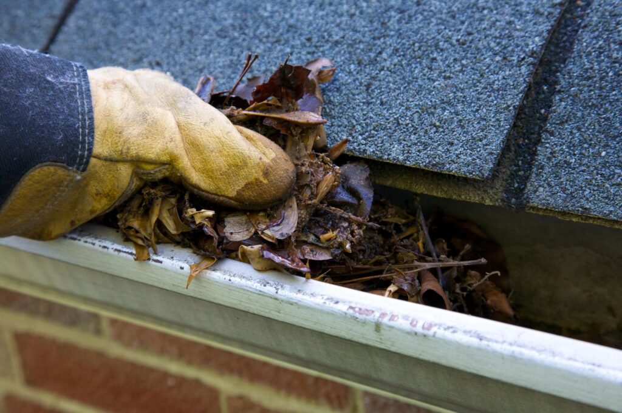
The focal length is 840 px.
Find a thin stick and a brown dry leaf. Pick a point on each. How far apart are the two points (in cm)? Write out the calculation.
Thin stick: at (416, 269), depth ≈ 51.6 cm
Brown dry leaf: at (291, 117), depth ≈ 52.5 cm
Difference across the image ≈ 12.3 cm
Depth difference = 52.5 − 51.6 = 0.9 cm
Straight-line distance = √(difference across the image² + depth difference²) = √(12.3² + 0.9²) = 12.3 cm
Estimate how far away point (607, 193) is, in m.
0.484
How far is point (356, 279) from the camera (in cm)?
51.2
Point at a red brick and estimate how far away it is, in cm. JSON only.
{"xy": [233, 364], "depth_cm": 62.1}
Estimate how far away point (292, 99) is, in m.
0.543
